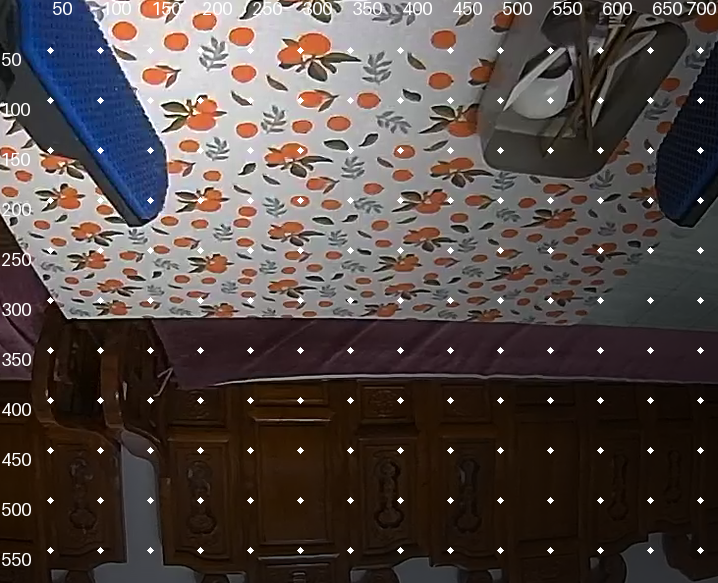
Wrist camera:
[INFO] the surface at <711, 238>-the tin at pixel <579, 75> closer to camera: the tin at pixel <579, 75>
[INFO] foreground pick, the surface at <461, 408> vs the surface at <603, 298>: the surface at <603, 298>
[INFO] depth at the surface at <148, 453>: 128.5 centimetres
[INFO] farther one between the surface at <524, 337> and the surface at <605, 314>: the surface at <524, 337>
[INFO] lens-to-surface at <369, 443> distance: 153.6 centimetres
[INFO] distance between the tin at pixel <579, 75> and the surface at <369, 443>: 121.6 centimetres
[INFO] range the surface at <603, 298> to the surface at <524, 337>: 42.4 centimetres
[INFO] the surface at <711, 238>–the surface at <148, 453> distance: 119.9 centimetres
